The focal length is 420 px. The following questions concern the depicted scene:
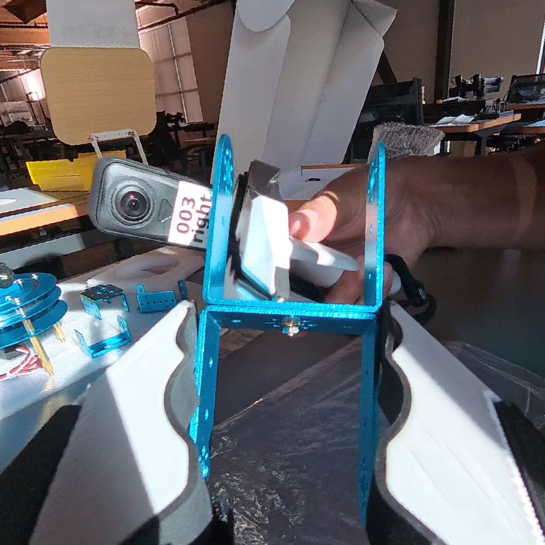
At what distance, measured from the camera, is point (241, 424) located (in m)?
0.30

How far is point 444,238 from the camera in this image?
30.9cm

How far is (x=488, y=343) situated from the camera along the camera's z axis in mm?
360

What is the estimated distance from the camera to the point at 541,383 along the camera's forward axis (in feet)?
0.98

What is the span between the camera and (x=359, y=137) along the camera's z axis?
2433 millimetres

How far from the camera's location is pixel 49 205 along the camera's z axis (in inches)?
52.10

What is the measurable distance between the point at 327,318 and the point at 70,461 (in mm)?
83

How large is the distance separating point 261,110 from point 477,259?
0.33m

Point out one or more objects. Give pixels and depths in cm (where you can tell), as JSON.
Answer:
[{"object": "open white box", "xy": [302, 68], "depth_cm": 76.5}, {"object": "small screw", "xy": [288, 327], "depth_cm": 14.7}, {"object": "blue metal H-shaped bracket", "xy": [368, 413]}, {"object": "clear plastic bag", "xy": [296, 467]}]

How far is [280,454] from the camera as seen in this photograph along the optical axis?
0.868ft

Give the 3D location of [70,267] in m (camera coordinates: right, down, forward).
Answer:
(-0.768, 0.001, 1.686)

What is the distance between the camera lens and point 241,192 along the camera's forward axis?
10.04 inches

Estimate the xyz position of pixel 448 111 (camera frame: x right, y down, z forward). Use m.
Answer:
(1.181, -1.031, 2.985)

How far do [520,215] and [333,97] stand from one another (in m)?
0.62
